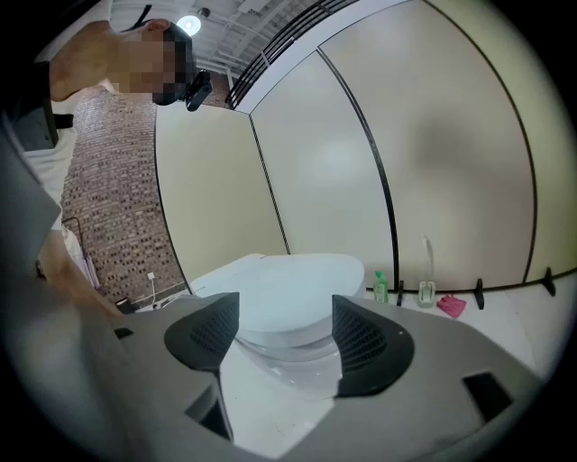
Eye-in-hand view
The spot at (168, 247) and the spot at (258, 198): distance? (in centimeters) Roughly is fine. Close to 172 centimeters.
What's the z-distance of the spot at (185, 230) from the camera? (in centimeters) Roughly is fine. The depth is 72 centimeters.
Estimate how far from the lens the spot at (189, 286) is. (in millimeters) The spot at (189, 286) sits about 684 millimeters away.
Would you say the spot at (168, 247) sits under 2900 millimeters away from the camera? yes
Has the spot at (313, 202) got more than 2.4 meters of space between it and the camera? no
